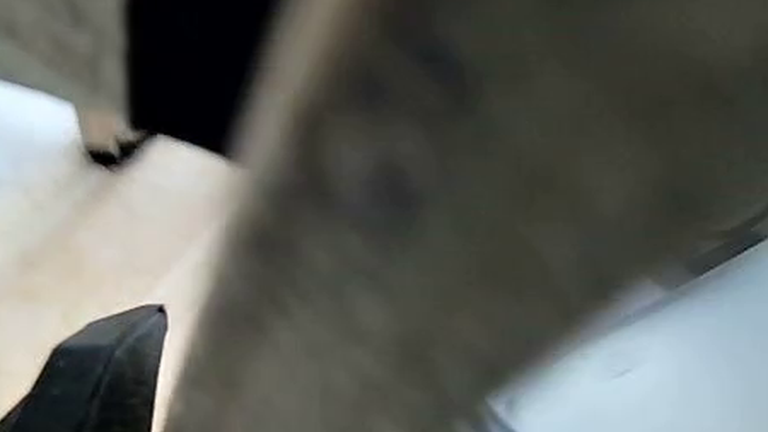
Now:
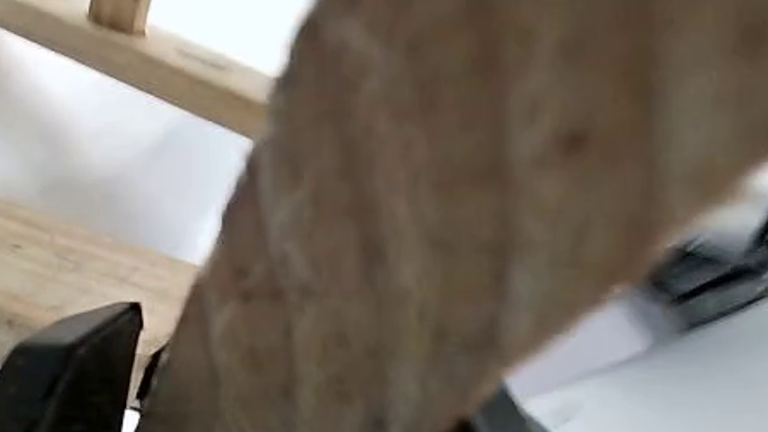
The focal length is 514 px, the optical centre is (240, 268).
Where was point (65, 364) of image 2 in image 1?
on the gripper
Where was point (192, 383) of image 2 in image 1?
moved
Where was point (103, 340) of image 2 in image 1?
on the gripper
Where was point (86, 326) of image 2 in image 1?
on the gripper
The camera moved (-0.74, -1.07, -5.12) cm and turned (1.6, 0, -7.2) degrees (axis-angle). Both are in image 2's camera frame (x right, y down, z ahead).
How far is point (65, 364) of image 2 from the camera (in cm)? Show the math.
Match in image 1: it moves with the camera, so can't triangulate
Depth by eye ≈ 6.6 cm
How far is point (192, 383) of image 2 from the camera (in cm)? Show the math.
Match in image 1: it moved, so can't triangulate
Depth by eye ≈ 7.3 cm
